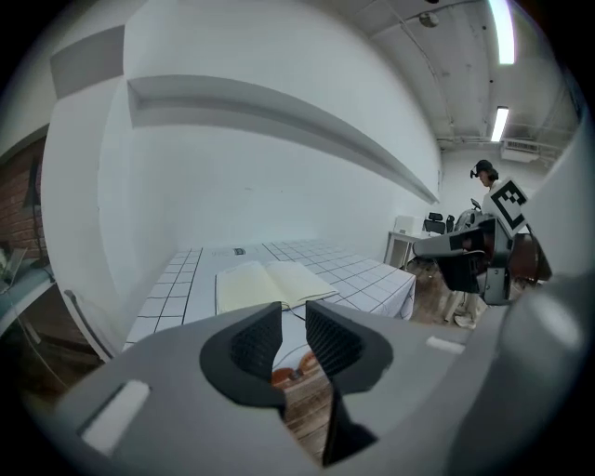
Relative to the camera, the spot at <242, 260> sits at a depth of 0.510 m.
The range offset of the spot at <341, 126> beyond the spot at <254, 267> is 0.257 m.
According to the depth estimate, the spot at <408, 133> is 1.091 m from the camera.
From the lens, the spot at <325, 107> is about 0.549 m away.
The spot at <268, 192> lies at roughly 0.681 m from the camera.
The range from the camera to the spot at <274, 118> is 0.587 m.
